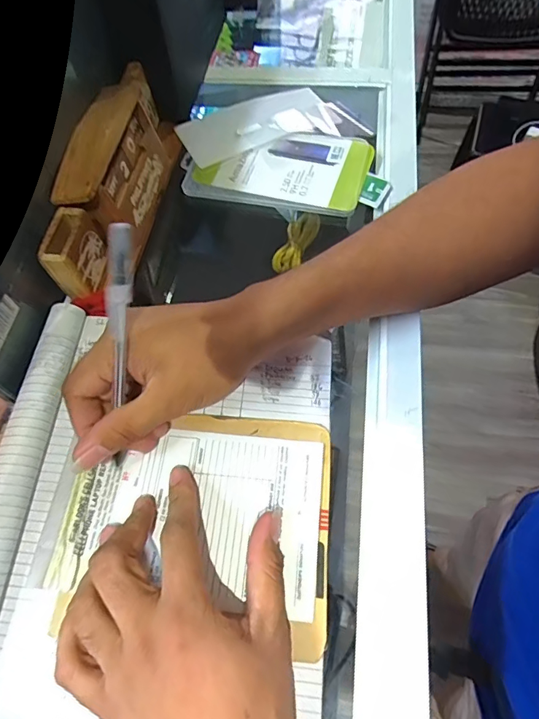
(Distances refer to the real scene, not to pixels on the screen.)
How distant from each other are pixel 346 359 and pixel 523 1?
189.3 cm

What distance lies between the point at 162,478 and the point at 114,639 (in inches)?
3.78

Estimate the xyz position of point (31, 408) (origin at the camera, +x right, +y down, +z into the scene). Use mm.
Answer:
(-159, 32, 301)

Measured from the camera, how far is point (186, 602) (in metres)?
0.22

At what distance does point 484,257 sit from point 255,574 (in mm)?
250

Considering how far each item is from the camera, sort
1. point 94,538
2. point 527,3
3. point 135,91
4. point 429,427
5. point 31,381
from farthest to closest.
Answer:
point 527,3 → point 429,427 → point 135,91 → point 31,381 → point 94,538

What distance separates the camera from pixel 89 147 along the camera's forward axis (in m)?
0.35

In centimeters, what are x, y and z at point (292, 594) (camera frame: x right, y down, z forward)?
(1.3, 13.7, 26.4)

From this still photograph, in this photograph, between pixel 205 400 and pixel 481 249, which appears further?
pixel 481 249

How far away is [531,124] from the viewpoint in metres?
1.41

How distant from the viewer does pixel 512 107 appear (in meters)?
1.43

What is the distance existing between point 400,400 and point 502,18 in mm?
2066

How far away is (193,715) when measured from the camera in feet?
0.67

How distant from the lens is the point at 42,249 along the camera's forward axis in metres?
0.32

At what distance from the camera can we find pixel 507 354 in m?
1.50

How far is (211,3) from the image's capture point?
52.9cm

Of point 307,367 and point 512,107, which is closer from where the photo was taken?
point 307,367

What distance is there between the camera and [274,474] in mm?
297

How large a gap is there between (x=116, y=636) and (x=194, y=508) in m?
0.07

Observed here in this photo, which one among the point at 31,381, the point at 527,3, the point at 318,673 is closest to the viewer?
the point at 318,673

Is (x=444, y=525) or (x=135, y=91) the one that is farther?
(x=444, y=525)

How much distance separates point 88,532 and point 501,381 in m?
1.45

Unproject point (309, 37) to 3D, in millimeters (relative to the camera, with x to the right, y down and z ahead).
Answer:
(85, -681, 958)
